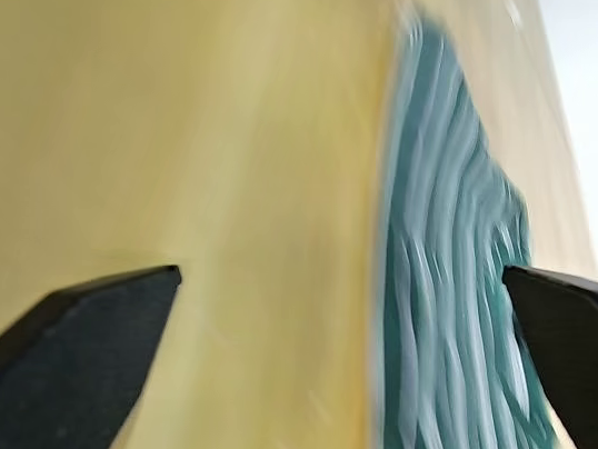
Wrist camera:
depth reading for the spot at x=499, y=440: 22cm
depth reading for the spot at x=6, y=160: 10cm
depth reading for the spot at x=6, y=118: 10cm
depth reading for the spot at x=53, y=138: 11cm
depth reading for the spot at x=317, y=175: 17cm
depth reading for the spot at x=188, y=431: 11cm
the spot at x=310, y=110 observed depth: 18cm
